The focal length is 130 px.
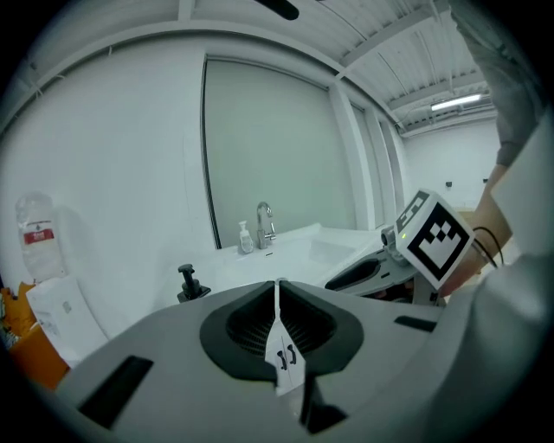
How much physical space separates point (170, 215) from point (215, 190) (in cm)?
32.5

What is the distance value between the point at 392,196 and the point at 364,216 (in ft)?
3.48

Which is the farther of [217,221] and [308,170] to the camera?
[308,170]

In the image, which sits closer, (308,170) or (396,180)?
(308,170)

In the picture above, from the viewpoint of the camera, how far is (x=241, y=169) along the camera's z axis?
87.0 cm

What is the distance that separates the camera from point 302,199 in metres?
1.11

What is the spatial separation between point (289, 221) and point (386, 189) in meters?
2.05

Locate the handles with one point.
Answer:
[293,354]

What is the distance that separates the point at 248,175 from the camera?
35.20 inches

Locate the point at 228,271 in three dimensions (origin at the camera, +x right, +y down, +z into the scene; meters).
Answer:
(-0.227, 0.238, 0.564)

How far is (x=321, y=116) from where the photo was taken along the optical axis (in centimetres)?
123.2

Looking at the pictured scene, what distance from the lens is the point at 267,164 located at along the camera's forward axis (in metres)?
0.95

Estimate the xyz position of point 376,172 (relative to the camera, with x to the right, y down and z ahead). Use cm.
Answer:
(168.1, -80.9, 183.5)

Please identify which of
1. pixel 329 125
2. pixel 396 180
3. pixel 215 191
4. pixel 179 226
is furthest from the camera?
pixel 396 180

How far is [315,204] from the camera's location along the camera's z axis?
1182 mm

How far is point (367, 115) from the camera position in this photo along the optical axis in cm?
171.1

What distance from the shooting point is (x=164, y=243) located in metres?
0.54

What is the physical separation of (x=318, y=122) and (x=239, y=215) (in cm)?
130.5
